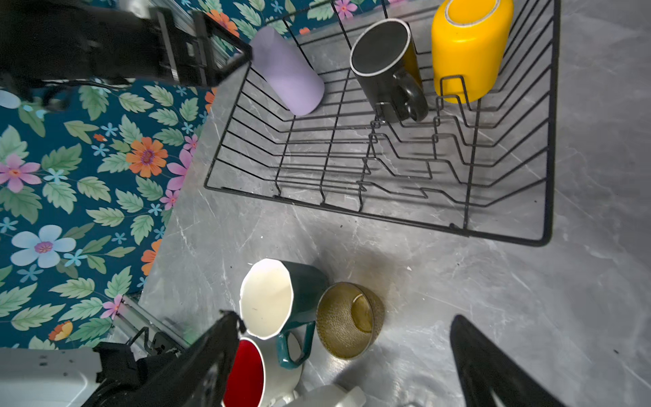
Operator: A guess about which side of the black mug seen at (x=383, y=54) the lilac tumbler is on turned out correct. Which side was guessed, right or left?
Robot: Left.
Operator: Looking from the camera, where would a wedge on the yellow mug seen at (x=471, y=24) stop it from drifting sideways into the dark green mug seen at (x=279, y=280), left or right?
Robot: Left.
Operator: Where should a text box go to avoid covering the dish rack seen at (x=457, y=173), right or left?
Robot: Left.
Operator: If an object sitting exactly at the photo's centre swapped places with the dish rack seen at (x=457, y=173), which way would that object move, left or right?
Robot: Right.
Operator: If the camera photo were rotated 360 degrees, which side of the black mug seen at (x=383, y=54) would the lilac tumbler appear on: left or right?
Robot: Left.
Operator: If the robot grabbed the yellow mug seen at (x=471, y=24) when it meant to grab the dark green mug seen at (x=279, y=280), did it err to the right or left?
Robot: Right.
